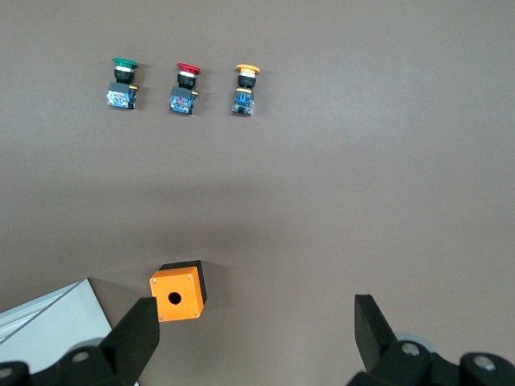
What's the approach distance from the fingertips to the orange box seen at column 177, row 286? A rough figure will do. The forward offset of the orange box seen at column 177, row 286 from the gripper's fingertips along the gripper's pointing direction is 14 inches.
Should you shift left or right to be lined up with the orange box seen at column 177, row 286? To center on the orange box seen at column 177, row 286, the arm must translate left.
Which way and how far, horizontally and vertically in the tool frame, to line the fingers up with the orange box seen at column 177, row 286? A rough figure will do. To line the gripper up with the orange box seen at column 177, row 286 in its own frame, it should move 6 inches left and 6 inches down.
